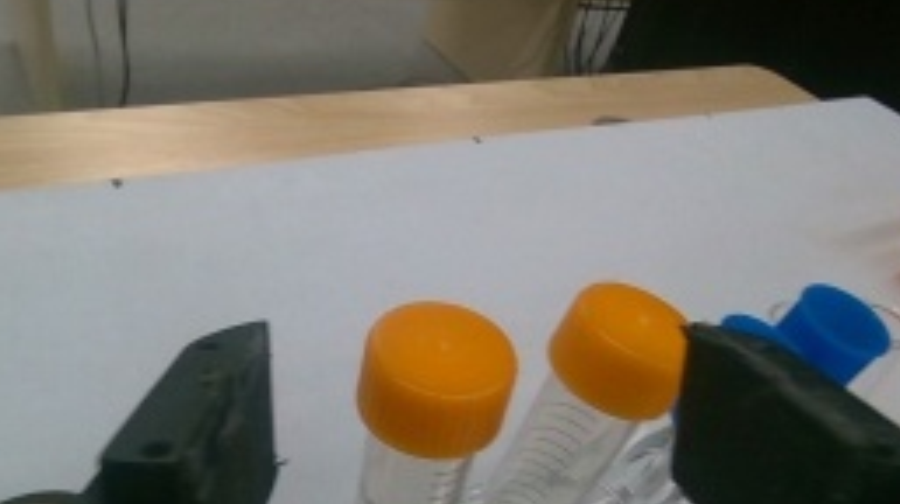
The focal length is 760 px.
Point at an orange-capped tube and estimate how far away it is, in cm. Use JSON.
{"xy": [439, 376], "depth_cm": 9.7}
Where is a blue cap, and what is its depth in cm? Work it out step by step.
Location: (835, 327)
Edges: (799, 303), (871, 358)
Size in pixels = √((871 − 799)² + (358 − 303)²) = 91 px
Actual size ≈ 1.4 cm
Depth = focal length × actual size / size in pixels = 760 × 1.4 / 91 = 11.7 cm
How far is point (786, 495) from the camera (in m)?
0.080
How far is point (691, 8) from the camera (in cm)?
137.8
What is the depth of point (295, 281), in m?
0.313
